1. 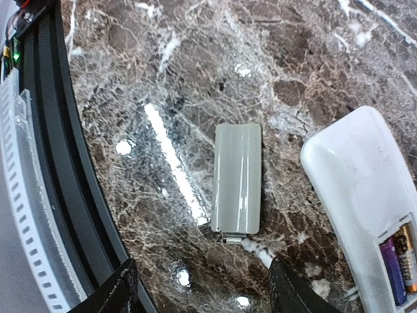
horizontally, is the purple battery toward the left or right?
right
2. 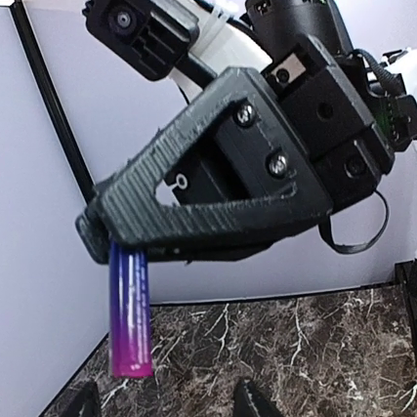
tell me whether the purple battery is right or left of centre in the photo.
left
